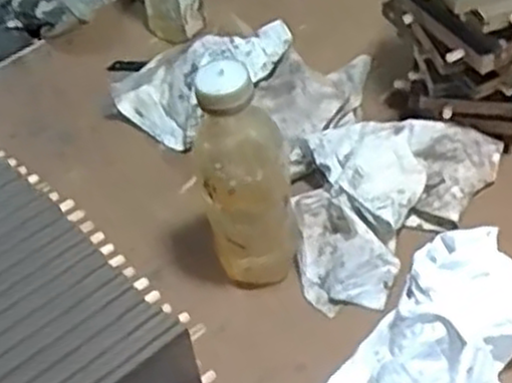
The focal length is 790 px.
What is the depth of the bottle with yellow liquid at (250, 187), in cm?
61.4
